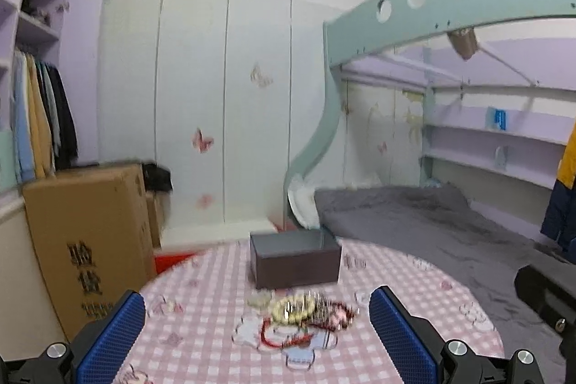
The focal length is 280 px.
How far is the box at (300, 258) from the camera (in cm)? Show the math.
Actual size ≈ 14.6 cm
Endpoints: (251, 262), (341, 255)
Apparent size = √((341 − 251)² + (262 − 255)²) = 90 px
Depth = focal length × actual size / apparent size = 280 × 14.6 / 90 = 45.4 cm
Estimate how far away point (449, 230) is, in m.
1.12
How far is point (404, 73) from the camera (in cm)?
165.0
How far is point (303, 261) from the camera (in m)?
0.43
